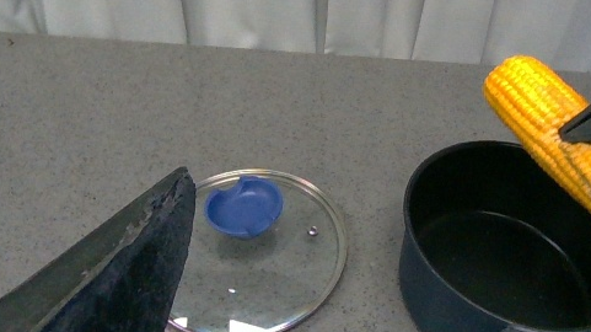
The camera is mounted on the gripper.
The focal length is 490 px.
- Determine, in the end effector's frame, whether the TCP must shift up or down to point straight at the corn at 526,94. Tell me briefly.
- Move the gripper down.
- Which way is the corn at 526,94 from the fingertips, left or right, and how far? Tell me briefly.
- Looks like 108 mm to the right.
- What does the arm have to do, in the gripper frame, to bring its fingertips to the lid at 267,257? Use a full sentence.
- You'd move 79 mm to the left, 257 mm down and 211 mm forward.
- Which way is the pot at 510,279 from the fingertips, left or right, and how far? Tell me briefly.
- Looks like 124 mm to the right.
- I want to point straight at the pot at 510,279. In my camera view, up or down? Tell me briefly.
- It's down.
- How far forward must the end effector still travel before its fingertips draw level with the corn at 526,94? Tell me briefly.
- 203 mm along the approach axis.
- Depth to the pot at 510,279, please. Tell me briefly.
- Looks like 406 mm.
